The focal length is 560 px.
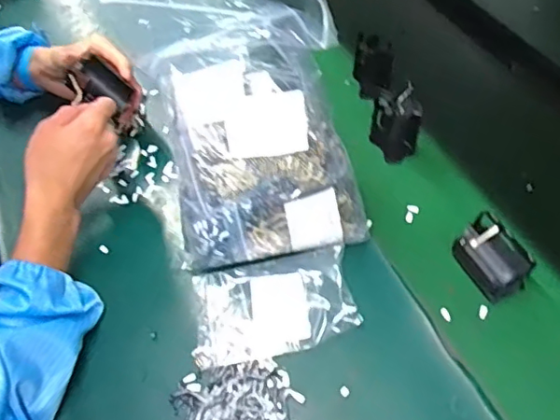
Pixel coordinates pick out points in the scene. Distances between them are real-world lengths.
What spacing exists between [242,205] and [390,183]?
193 millimetres

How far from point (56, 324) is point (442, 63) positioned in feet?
2.34

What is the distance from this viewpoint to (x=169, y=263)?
55.1 cm

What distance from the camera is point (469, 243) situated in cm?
51.8

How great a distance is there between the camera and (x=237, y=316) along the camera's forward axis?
513 millimetres

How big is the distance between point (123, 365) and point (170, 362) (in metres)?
0.04

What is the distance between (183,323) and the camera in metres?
0.52

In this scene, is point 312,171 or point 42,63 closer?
point 312,171

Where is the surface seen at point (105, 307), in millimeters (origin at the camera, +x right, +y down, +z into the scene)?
(-168, 94, 536)

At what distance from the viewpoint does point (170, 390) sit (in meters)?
0.48

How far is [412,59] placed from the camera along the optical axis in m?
0.92

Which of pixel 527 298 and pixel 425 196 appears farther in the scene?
pixel 425 196

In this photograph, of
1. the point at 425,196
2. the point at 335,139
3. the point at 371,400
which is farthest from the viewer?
the point at 425,196

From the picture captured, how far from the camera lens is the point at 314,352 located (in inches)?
19.12

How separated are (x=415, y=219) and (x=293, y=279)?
147 millimetres

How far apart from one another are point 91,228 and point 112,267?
5.7cm

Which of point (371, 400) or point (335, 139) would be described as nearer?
point (371, 400)

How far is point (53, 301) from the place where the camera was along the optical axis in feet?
1.56

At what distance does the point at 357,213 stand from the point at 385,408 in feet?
0.57

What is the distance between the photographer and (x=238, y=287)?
0.53 metres

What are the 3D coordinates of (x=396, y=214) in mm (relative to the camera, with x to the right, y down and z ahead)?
(122, 4, 582)

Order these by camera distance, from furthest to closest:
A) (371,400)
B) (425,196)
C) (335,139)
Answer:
(425,196), (335,139), (371,400)

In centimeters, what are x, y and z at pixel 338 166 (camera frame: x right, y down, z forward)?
(5.4, -4.0, 51.3)
